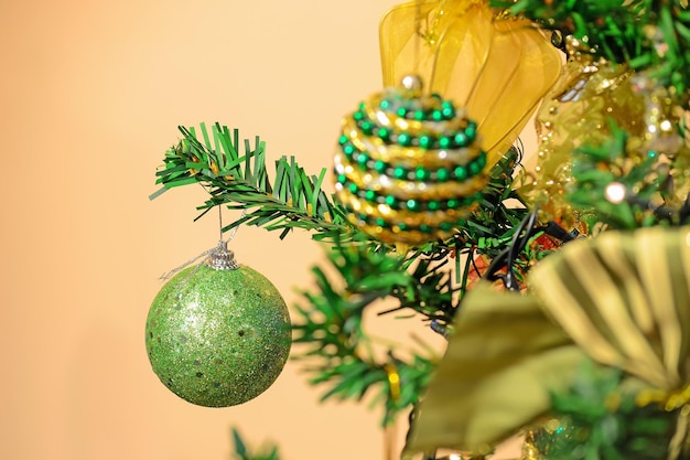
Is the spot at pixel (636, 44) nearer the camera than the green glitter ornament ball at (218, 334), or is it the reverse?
spot at pixel (636, 44)
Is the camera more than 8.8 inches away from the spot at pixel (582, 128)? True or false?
True.
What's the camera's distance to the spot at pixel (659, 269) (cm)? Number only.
37.7
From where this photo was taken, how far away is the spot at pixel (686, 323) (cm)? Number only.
38.2
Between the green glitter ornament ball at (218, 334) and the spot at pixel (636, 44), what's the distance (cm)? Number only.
21.9
